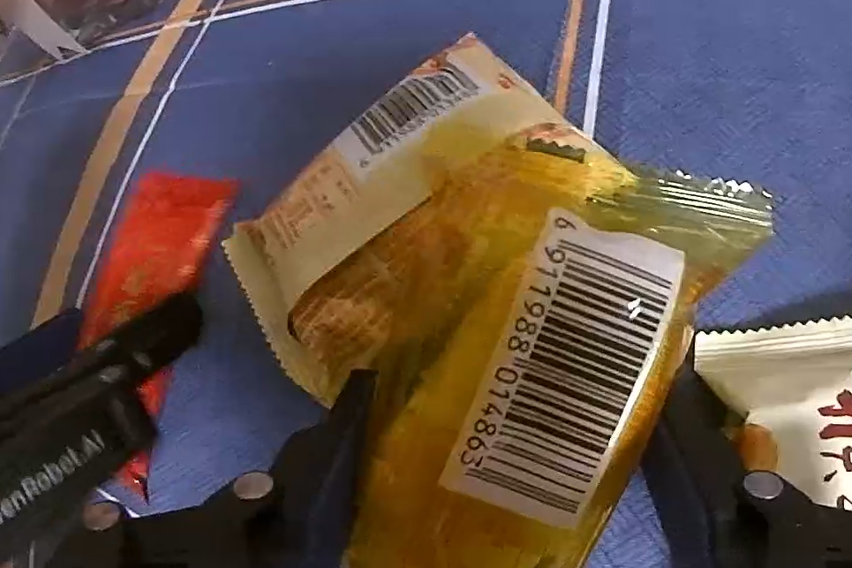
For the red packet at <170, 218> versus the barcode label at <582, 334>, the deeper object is the red packet.
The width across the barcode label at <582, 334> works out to 1.0 in.
